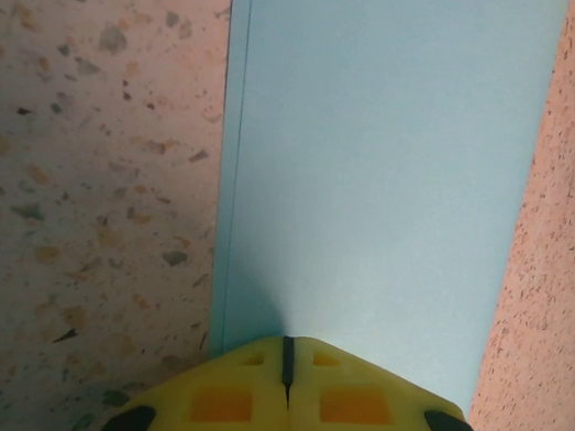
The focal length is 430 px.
In this photo, of the beige speckled tabletop at pixel (63, 159) and the thin light blue paper sheet at pixel (393, 150), the one closer to the camera is the beige speckled tabletop.
In this photo, of the surface at (432, 103) and the surface at (200, 128), the one closer to the camera is the surface at (200, 128).
In this photo, of the surface at (272, 156) and the surface at (476, 313), the one closer to the camera is the surface at (272, 156).
In this photo, of the surface at (573, 34) and the surface at (522, 388), the one closer to the camera is the surface at (573, 34).
The surface at (391, 299) sits 117 mm from the camera.
Measured in 3D, the distance from the surface at (391, 299) to the thin light blue paper sheet at pixel (393, 150) is 42 mm.
